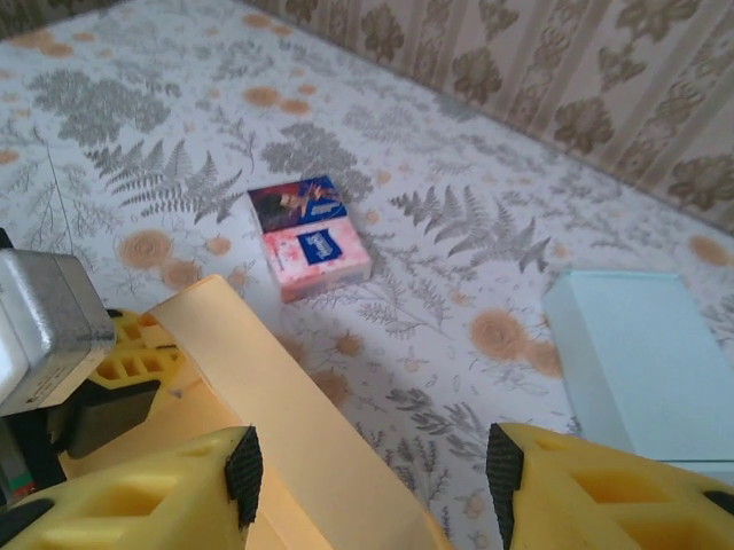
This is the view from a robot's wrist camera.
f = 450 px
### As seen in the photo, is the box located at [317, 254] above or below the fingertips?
Above

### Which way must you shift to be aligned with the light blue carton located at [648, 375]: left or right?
Right

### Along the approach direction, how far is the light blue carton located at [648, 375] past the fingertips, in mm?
173 mm

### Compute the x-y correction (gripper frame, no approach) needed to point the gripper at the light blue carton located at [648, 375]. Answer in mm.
189 mm right, 118 mm down

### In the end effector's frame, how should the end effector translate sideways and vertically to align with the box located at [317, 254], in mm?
40 mm left, 60 mm down

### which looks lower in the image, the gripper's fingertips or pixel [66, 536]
Pixel [66, 536]

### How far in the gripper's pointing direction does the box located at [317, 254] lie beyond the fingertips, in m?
0.248 m

